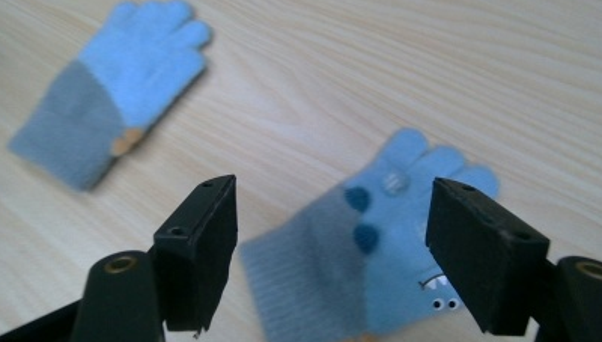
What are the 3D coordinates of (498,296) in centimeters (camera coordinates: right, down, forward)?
(4.2, 2.7, 6.9)

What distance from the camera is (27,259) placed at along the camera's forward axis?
17.4 cm

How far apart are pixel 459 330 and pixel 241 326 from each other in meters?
0.102

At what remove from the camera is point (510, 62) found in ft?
0.639

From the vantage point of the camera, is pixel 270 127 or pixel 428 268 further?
pixel 270 127

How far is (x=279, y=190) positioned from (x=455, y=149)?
0.097m

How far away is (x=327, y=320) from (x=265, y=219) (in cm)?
5.9

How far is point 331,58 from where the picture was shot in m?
0.205

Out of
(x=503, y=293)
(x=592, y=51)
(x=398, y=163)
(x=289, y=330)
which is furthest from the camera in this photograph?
(x=592, y=51)

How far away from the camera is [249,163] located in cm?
18.5

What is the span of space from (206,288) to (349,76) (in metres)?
0.159

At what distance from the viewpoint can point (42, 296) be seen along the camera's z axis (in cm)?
16.7

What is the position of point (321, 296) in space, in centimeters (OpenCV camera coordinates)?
(0.9, 5.5, 14.5)

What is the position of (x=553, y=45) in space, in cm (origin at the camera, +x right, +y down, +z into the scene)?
(15.2, -7.5, 19.6)

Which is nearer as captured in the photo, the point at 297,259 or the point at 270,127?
the point at 297,259

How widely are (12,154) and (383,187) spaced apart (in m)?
0.219

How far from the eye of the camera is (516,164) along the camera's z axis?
174 millimetres

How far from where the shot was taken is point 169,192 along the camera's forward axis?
0.182 meters

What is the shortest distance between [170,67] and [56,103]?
6.8 cm

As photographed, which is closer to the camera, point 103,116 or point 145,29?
point 103,116

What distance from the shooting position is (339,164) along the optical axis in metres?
0.181

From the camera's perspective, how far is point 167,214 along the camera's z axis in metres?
0.178

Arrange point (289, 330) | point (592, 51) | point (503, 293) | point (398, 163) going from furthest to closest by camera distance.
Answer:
point (592, 51) → point (398, 163) → point (289, 330) → point (503, 293)
